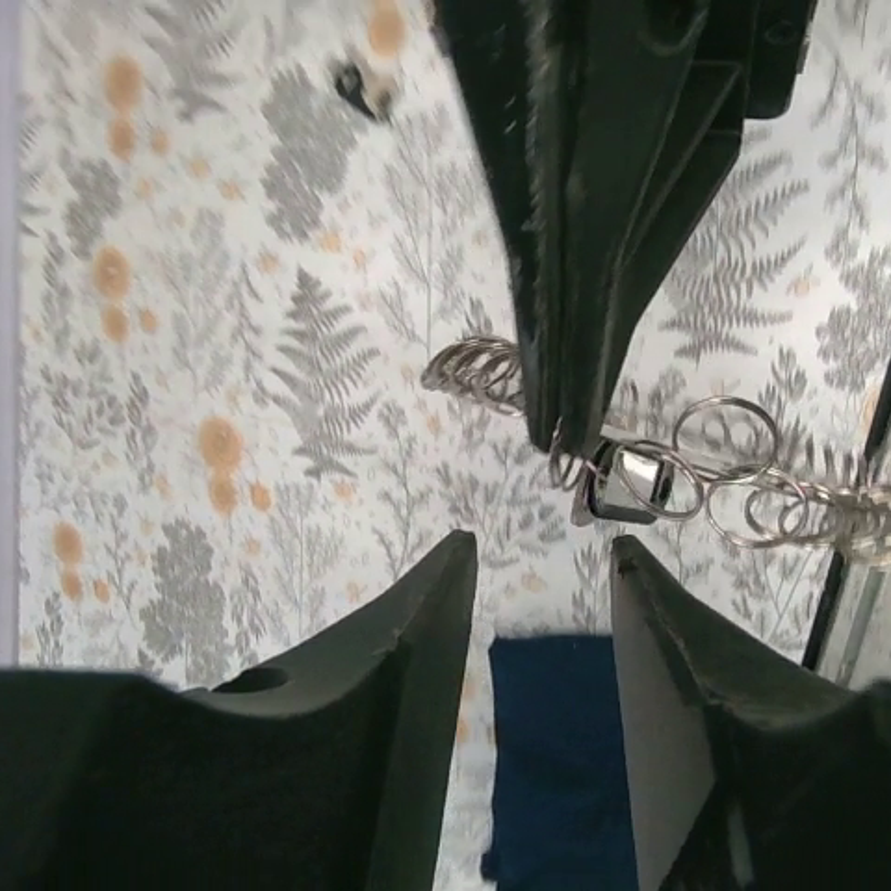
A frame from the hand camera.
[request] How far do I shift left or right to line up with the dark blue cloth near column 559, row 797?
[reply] Right 1.0 centimetres
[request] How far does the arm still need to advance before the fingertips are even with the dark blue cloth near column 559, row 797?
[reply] 5.0 centimetres
